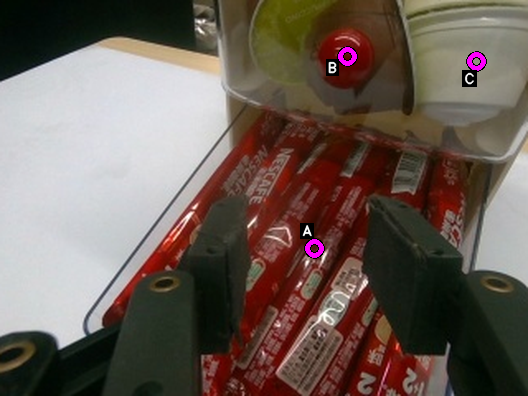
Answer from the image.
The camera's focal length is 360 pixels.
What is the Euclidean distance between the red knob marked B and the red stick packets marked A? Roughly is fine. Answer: Approx. 3 in.
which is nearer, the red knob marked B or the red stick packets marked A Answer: The red knob.
